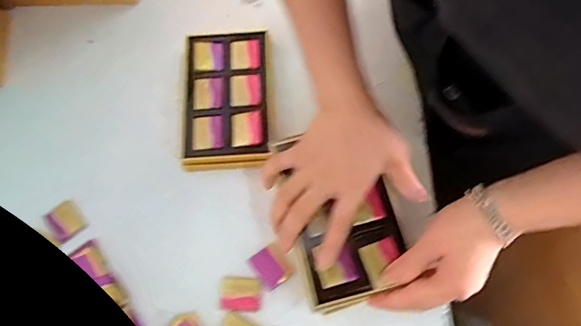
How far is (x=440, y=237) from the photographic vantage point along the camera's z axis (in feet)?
1.216

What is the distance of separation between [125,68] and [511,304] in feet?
1.845

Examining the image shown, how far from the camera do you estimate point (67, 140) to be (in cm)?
61.1

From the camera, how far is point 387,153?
1.295 ft

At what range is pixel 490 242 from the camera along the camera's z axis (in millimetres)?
349

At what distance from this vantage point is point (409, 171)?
40.5 centimetres

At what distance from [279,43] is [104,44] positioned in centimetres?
23.4

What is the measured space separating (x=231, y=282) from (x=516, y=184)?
285 millimetres

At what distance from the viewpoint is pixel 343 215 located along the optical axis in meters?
0.401

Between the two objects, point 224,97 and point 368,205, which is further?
point 224,97

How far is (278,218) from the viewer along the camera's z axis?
42.0 centimetres

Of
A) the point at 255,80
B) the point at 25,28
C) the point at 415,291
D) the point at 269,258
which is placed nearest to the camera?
the point at 415,291

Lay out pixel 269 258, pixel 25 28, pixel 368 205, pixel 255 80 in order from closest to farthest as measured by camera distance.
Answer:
pixel 368 205 < pixel 269 258 < pixel 255 80 < pixel 25 28

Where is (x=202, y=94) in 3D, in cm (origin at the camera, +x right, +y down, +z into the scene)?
(-10.2, -7.8, 51.3)

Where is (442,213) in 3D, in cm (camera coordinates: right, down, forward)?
(12.9, 4.3, 37.7)

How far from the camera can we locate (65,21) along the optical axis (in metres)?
0.594

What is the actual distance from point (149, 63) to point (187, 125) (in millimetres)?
148

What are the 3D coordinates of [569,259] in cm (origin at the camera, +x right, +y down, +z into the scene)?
(30.9, 10.7, 49.5)

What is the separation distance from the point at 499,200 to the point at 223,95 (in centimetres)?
30.9

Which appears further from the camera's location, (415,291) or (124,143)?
(124,143)

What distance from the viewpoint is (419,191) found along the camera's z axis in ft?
1.323

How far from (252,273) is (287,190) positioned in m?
0.112

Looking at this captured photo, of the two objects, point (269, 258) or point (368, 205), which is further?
point (269, 258)
